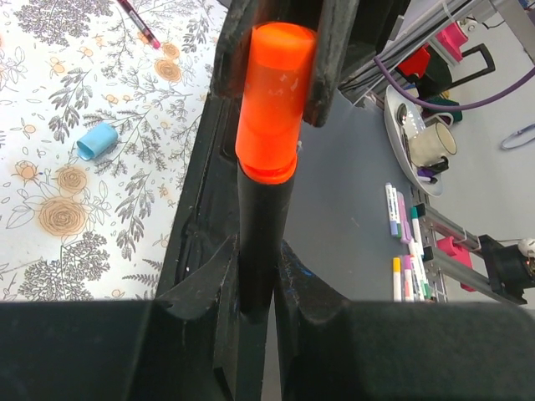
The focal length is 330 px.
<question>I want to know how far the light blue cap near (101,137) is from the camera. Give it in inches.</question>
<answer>13.7 in.</answer>
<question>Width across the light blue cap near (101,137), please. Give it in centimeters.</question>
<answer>2.6 cm.</answer>
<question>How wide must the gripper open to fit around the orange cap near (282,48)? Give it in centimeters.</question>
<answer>1.4 cm.</answer>
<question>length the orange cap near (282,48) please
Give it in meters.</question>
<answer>0.041 m.</answer>
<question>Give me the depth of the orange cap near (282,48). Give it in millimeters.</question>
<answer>66 mm.</answer>
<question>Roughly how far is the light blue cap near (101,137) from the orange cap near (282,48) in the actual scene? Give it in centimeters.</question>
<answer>33.5 cm.</answer>
